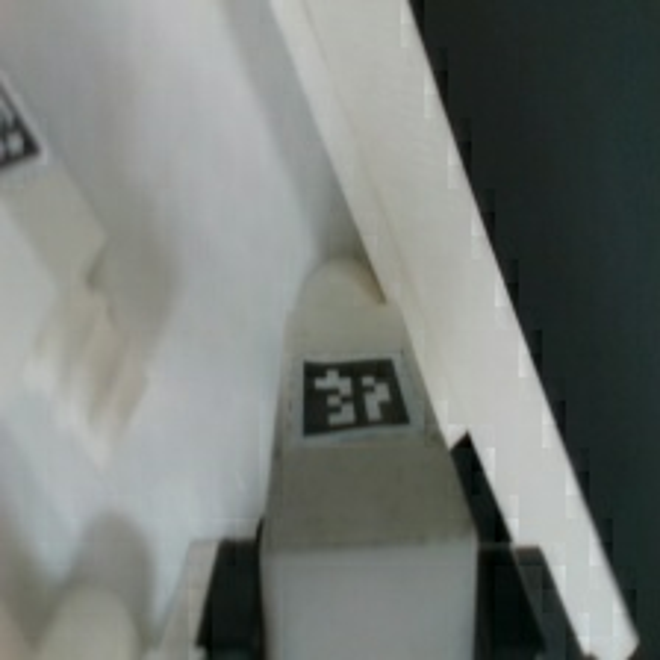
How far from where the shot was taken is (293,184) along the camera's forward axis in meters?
0.14

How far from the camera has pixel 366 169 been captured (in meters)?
0.12

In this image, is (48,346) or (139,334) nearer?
(48,346)

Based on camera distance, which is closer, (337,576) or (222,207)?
(337,576)

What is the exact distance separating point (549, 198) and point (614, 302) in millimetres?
32

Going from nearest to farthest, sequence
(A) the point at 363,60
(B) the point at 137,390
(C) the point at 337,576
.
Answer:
(C) the point at 337,576, (A) the point at 363,60, (B) the point at 137,390

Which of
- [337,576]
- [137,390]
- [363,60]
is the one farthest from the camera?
[137,390]

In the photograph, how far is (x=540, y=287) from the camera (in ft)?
0.50

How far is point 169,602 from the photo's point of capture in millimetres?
172

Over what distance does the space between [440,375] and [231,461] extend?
0.08 meters

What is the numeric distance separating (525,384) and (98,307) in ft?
0.40

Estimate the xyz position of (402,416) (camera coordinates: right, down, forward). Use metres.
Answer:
(0.012, 0.009, 0.081)

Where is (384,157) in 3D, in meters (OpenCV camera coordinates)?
(0.012, -0.024, 0.116)

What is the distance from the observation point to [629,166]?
0.15m

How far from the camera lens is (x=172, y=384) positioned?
156 mm

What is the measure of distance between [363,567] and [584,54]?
4.80 inches

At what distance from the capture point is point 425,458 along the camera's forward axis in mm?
74

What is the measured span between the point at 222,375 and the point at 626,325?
0.14 metres

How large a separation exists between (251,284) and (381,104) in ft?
0.19

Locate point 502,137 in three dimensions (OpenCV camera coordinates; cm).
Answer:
(5.2, -3.3, 14.4)

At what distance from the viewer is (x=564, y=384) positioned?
0.527 ft

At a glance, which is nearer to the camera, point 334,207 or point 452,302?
point 452,302

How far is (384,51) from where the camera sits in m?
0.11
